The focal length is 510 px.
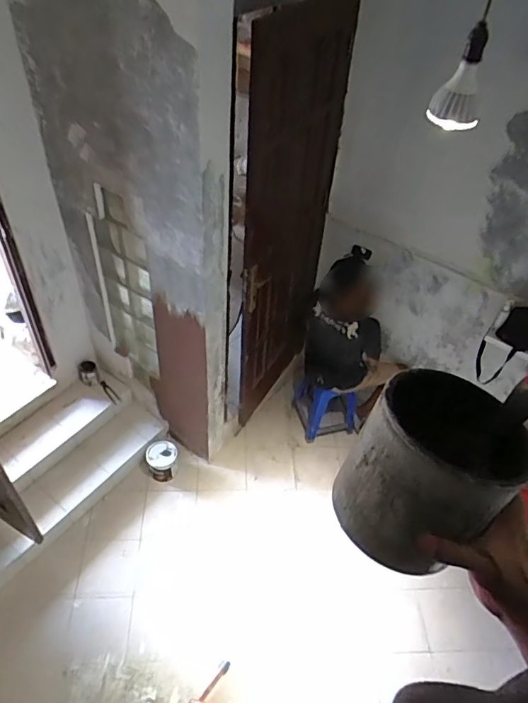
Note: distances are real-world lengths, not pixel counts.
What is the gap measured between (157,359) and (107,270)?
0.57 meters

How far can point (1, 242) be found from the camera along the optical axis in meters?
2.59

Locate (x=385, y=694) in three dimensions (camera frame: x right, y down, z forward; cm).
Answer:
(57.7, 163.4, 241.2)

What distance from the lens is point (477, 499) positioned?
373 millimetres

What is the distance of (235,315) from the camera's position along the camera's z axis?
256.5 cm

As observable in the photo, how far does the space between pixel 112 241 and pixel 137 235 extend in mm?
333

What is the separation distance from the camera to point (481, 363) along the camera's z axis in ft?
8.11

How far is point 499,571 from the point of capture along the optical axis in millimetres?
398

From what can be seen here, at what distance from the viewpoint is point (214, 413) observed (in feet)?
9.16

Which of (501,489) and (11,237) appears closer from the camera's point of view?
(501,489)

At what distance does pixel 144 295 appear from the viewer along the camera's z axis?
102.02 inches

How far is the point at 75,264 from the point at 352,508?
2.58 meters

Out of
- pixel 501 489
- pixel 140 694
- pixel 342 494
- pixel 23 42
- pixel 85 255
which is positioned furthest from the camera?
pixel 85 255

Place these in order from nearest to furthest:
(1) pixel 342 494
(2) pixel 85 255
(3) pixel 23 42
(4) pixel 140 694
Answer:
(1) pixel 342 494
(3) pixel 23 42
(4) pixel 140 694
(2) pixel 85 255

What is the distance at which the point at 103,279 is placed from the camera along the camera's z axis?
2.74m

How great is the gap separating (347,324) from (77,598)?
195.4 centimetres

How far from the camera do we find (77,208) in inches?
96.28

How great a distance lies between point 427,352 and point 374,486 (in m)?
2.55

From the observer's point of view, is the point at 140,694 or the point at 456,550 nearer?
the point at 456,550

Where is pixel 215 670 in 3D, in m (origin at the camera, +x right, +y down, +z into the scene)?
(-0.235, 1.546, 2.459)

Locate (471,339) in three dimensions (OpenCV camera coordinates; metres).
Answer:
(1.087, -0.061, 2.653)

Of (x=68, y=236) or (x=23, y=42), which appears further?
(x=68, y=236)

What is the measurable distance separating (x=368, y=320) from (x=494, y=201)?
0.89 meters
